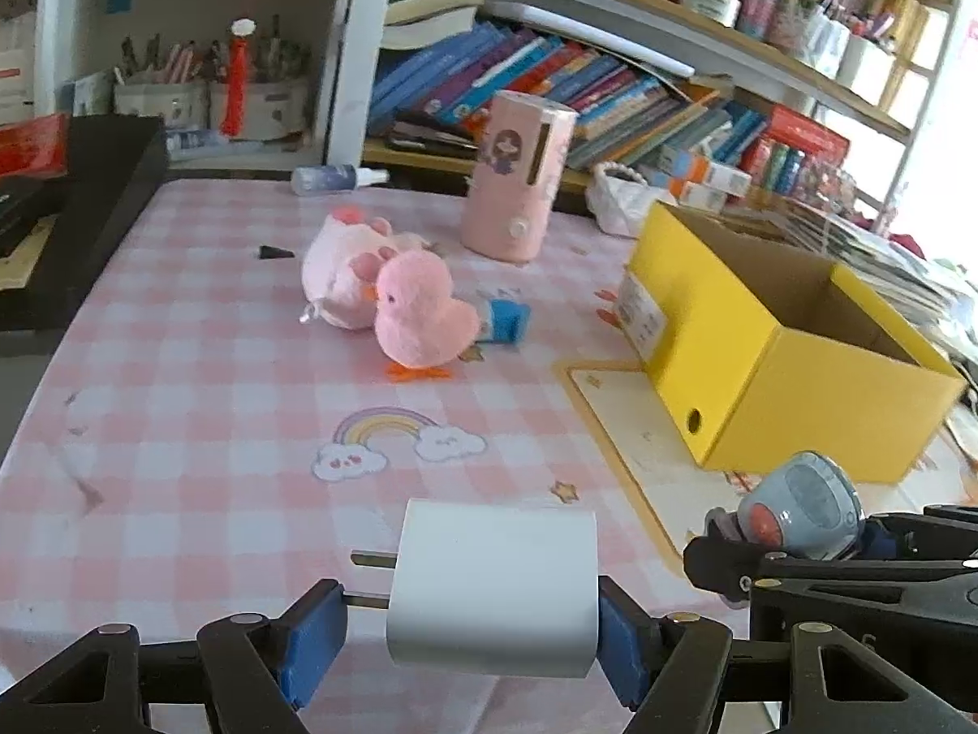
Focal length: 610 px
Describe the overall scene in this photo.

A gripper holds a white plug-in adapter above a table covered with a pink and white checked cloth. Plush toys, a pink cylindrical container and an open yellow box sit on the table. Shelves filled with books and stationery stand behind it.

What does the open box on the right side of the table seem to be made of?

It seems to be made of cardboard.

How wide should I open the fingers to get around the white charger at column 495, row 598?

4.7 centimetres

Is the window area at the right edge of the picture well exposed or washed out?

Washed out and very bright

what is distance of the white charger at column 495, row 598 to the camera

13.2 centimetres

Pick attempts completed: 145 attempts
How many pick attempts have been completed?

145 attempts

